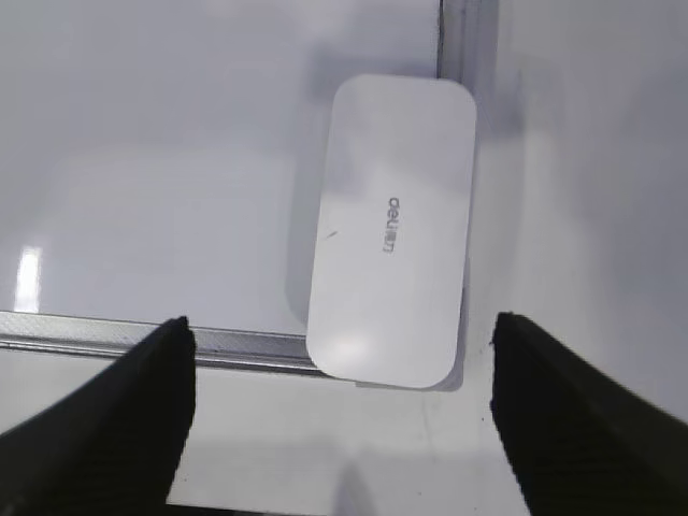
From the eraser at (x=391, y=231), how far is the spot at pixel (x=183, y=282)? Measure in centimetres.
Around 10.7 centimetres

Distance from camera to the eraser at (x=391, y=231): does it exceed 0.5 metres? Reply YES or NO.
NO

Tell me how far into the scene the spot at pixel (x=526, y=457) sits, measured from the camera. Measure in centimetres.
Around 10.2 centimetres

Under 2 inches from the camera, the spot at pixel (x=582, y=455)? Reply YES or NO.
NO

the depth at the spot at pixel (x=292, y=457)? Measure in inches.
Around 9.9 inches

